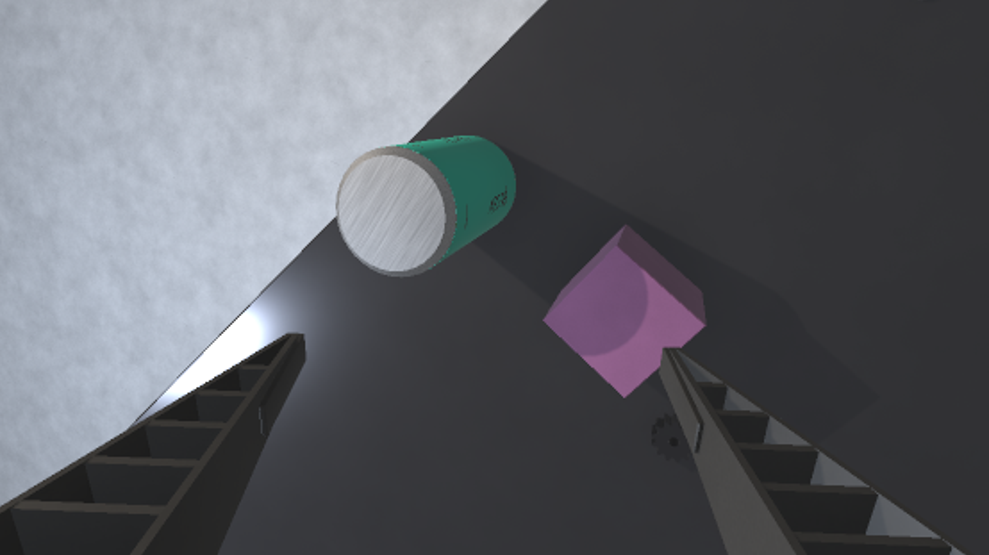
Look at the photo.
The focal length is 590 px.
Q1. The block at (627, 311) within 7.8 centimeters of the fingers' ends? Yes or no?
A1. No

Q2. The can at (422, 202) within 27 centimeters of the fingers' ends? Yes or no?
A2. Yes

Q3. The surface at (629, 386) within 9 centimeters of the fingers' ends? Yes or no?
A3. No

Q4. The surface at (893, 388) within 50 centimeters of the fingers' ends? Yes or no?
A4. Yes

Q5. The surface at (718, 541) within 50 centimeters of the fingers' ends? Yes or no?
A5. Yes

